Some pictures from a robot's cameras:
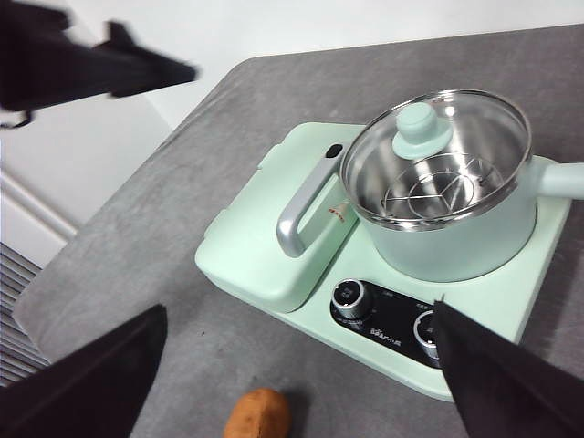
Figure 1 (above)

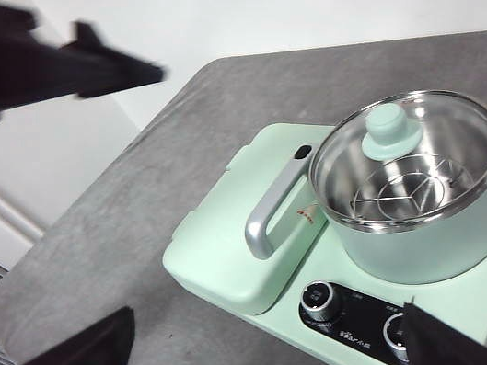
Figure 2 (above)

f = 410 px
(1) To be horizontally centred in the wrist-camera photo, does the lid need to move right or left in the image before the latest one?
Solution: Left
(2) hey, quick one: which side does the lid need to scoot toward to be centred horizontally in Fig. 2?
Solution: Left
